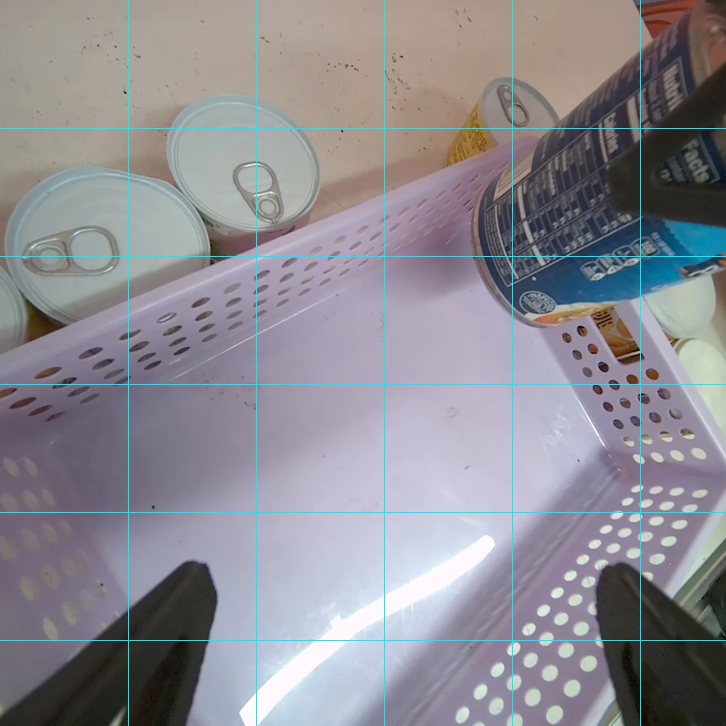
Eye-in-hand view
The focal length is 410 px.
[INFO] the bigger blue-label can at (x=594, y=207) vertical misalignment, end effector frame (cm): up 6.5
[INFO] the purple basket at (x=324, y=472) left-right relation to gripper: left
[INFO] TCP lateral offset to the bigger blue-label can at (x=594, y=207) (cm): right 7.4
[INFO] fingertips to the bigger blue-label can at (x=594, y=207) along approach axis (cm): 10.3
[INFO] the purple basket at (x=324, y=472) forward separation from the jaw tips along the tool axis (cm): 12.8
